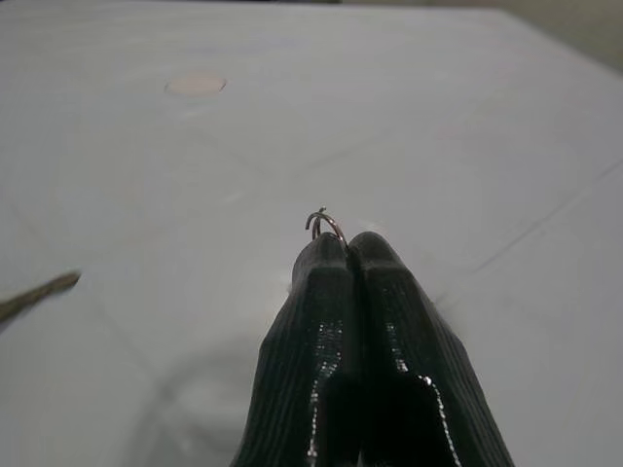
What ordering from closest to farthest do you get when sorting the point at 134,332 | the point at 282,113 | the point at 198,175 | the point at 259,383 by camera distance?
the point at 259,383 → the point at 134,332 → the point at 198,175 → the point at 282,113

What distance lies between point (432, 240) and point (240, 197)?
0.313 feet

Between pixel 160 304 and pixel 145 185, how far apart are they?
0.283ft

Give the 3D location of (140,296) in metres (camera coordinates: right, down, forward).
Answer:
(-0.064, 0.026, 0.148)

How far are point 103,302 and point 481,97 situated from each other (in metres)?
0.303

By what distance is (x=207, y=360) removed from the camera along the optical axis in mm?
127

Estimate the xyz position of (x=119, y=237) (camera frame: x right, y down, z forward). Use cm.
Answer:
(-8.4, 0.5, 17.4)

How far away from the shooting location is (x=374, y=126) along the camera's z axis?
0.268m

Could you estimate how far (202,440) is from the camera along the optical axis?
108 millimetres

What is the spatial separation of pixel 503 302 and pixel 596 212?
87 millimetres

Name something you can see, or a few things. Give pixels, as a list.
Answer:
- small metal hook (325, 223)

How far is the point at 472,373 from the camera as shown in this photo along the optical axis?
64mm

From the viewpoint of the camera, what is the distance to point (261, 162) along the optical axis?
8.97 inches

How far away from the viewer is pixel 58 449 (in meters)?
0.106

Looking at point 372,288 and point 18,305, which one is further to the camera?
point 18,305

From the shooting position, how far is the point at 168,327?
0.449 ft

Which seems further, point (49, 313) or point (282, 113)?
point (282, 113)

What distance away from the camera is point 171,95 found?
30.8cm
